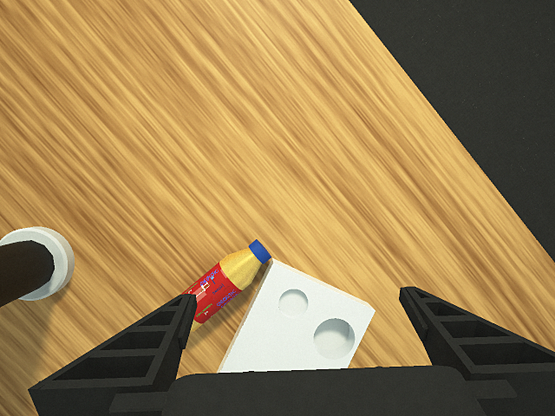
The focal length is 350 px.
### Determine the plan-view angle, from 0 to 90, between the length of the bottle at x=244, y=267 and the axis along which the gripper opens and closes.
38°

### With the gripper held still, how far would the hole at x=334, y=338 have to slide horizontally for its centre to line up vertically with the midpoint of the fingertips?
16.4 centimeters

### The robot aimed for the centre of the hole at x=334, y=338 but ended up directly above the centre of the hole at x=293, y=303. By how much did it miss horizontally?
7.0 centimeters

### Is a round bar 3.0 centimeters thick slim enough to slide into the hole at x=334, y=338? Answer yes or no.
yes

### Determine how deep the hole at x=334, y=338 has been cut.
2.7 centimeters

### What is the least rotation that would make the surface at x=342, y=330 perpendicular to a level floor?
90°

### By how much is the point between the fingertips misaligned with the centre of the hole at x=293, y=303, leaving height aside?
10.0 centimeters

